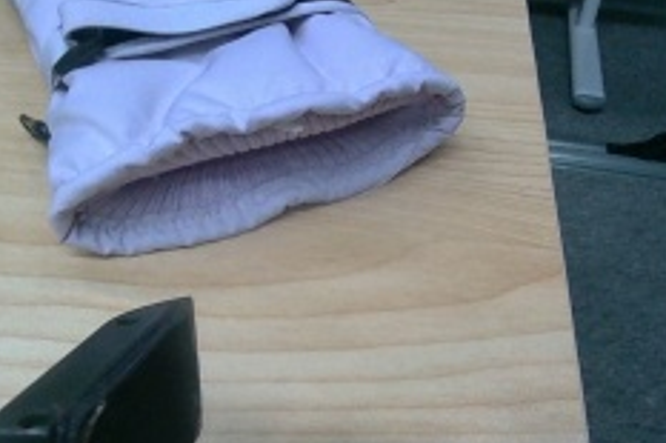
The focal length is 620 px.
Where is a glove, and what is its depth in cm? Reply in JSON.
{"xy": [238, 110], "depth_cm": 15.5}
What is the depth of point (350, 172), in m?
0.18
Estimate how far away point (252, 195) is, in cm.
16.9
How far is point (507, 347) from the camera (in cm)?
15.3
